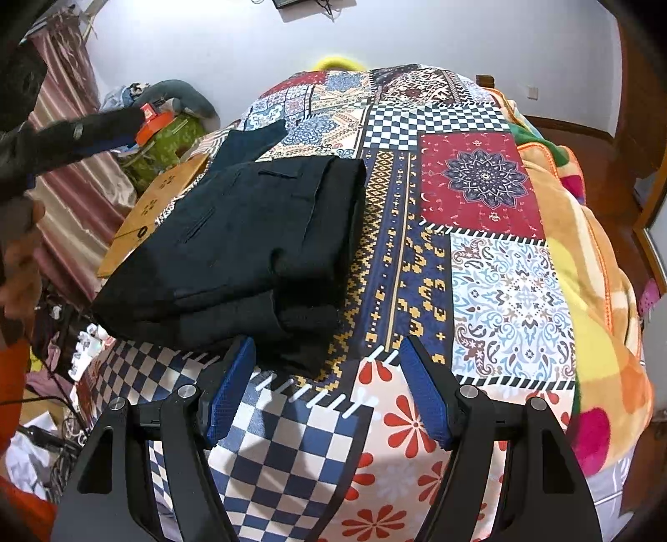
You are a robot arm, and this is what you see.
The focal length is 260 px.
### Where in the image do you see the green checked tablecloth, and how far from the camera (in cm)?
No green checked tablecloth in view.

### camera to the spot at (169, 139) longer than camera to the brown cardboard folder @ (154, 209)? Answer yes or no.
Yes.

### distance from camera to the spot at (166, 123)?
120.2 cm.

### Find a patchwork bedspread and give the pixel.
(480, 184)

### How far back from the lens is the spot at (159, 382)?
14.3 cm.

